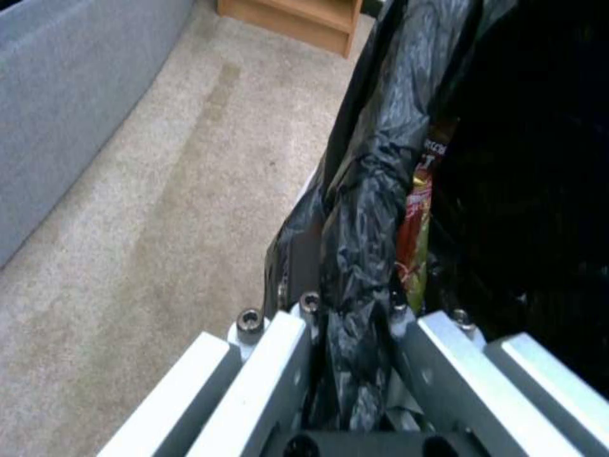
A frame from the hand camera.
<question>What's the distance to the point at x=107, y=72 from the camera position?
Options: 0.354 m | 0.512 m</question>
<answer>0.512 m</answer>
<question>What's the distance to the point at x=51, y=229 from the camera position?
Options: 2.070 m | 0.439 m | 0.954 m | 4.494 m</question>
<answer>0.439 m</answer>
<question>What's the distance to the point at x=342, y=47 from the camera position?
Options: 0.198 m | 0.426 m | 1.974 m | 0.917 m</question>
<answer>0.917 m</answer>
